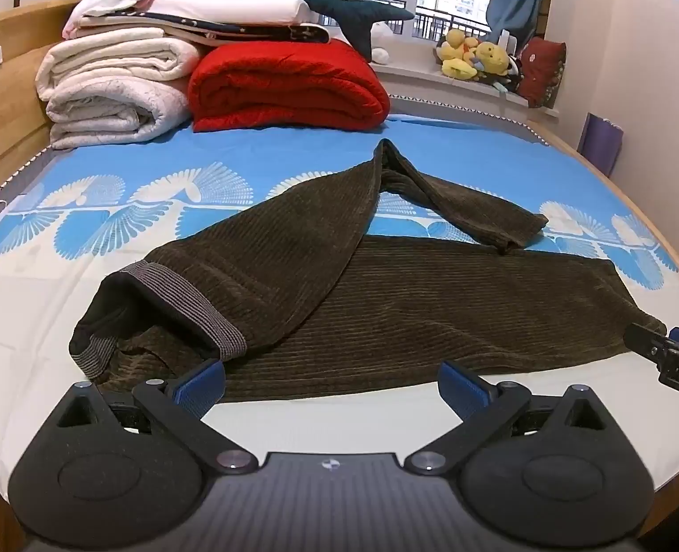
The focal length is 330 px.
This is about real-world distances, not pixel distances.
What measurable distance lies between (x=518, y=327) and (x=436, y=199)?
0.955 ft

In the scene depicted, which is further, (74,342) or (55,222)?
(55,222)

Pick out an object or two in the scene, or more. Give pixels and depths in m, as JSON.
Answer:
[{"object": "red quilt", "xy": [285, 85], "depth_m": 0.760}, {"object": "bed sheet", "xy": [120, 235], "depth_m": 0.475}]

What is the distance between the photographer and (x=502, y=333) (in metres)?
0.397

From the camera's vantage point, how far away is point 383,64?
3.927 ft

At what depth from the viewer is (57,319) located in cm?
33.4

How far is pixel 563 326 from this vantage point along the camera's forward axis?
0.412 meters

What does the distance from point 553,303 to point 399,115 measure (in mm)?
827

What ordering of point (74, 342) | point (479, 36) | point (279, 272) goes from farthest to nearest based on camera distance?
point (479, 36) → point (279, 272) → point (74, 342)

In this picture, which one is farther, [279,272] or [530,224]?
[530,224]

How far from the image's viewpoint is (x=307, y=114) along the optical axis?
84.8 cm

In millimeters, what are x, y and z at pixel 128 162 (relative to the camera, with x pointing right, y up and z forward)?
(-540, 295, 686)

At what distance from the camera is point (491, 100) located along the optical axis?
4.084 feet

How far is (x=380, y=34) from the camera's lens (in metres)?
1.130

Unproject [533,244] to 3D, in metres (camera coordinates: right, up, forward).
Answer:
(0.378, 0.062, 0.562)

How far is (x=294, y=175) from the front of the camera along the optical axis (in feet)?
2.179

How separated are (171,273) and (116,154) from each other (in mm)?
695

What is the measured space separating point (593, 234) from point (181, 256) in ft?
2.824
